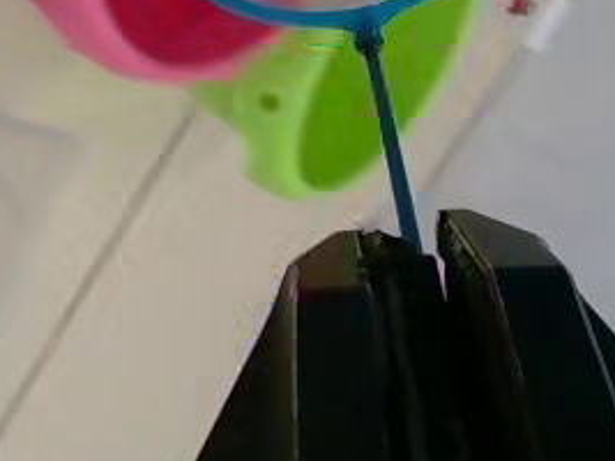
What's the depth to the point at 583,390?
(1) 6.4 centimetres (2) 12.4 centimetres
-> 1
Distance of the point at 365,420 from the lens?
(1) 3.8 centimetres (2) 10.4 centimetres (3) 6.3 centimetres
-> 3
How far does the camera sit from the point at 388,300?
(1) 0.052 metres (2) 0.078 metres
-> 2
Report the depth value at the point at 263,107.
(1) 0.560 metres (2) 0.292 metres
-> 2
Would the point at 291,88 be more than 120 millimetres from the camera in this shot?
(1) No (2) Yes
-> 2
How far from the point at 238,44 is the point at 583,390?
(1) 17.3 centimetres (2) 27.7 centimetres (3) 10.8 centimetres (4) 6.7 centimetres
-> 1
